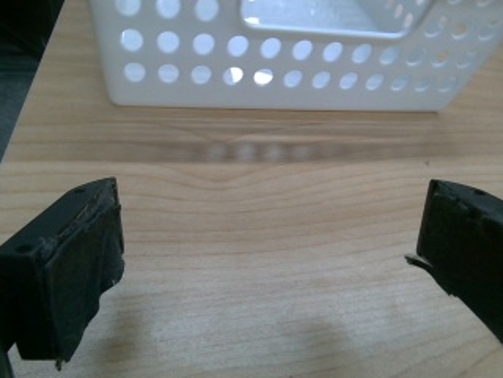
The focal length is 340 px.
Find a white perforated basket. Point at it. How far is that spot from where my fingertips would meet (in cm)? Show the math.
Where the fingertips would meet: pixel (265, 211), depth ≈ 11.4 cm
White perforated basket: pixel (275, 54), depth ≈ 15.6 cm
Ahead = object depth − fingertip depth = 15.6 − 11.4 = 4.2 cm
Right of the fingertips ≈ 0.9 cm
Down from the fingertips ≈ -6.9 cm
Straight-line distance = √(ahead² + right² + down²) = √(4.2² + 0.9² + (-6.9)²) = 8.1 cm
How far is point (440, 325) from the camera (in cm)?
12.3
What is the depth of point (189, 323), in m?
0.112
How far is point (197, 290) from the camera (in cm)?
11.9
